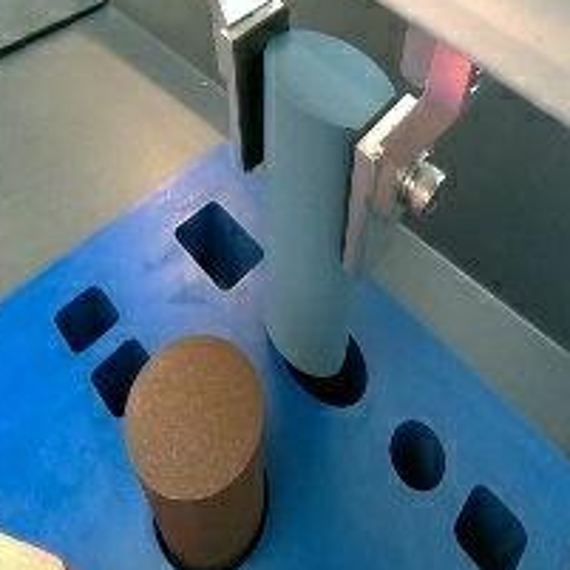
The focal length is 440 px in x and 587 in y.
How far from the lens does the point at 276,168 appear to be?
0.135m

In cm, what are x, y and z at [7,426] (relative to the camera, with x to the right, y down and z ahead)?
(-11.2, 4.3, 17.8)

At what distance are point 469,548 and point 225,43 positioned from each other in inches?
7.32

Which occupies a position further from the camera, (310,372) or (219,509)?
(310,372)

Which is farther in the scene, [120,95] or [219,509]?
[120,95]

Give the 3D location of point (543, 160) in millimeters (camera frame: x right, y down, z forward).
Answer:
(145, -53, 244)

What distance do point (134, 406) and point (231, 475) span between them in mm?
33

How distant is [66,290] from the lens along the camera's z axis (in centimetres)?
21.2

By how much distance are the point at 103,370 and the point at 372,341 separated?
122 millimetres

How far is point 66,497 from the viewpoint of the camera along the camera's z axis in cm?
16.6

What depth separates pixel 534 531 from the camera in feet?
0.544

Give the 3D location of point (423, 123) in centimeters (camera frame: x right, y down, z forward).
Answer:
(3.4, -3.0, 10.7)

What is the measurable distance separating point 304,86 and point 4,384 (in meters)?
0.158

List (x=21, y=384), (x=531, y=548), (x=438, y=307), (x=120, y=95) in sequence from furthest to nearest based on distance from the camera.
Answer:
(x=120, y=95) → (x=438, y=307) → (x=21, y=384) → (x=531, y=548)

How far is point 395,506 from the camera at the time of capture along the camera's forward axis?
0.553 ft

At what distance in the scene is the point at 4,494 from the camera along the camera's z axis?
16.5 cm

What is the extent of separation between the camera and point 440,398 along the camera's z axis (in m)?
0.192

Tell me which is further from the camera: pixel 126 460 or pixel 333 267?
pixel 126 460

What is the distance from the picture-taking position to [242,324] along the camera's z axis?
0.207 meters

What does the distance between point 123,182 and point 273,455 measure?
215 mm

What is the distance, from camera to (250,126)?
0.469 feet

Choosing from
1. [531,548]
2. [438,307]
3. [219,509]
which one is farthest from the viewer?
[438,307]

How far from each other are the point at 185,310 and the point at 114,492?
67 mm
